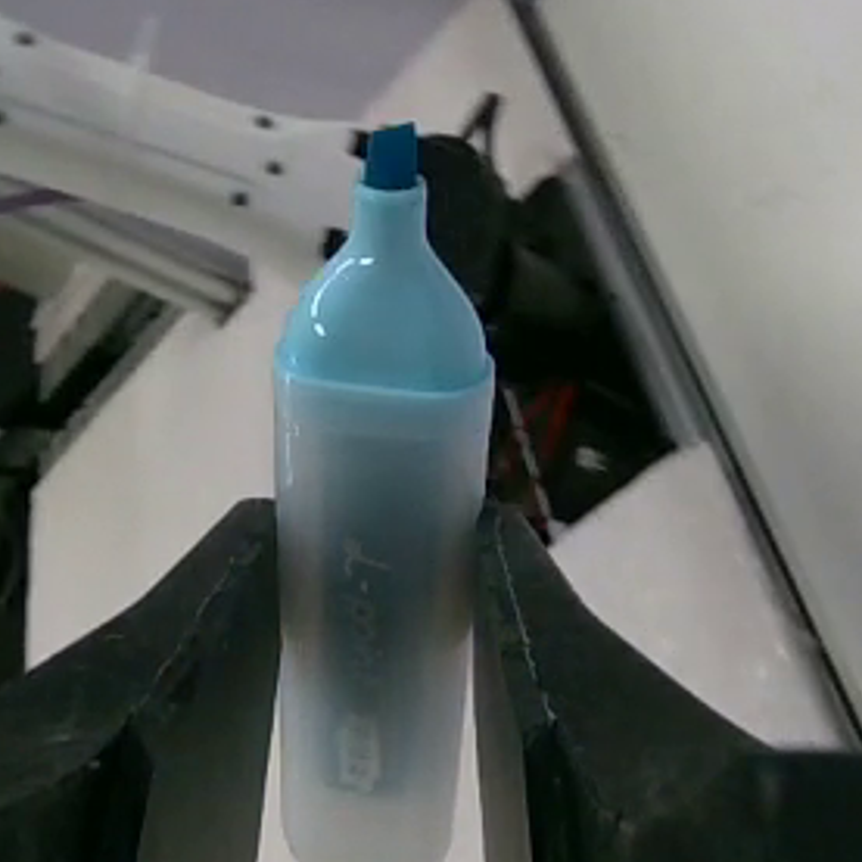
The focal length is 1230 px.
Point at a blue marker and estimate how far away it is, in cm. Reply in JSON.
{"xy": [381, 362], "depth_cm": 12.7}
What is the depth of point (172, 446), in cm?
91.0
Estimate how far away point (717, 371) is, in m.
0.541
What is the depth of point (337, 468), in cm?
13.2
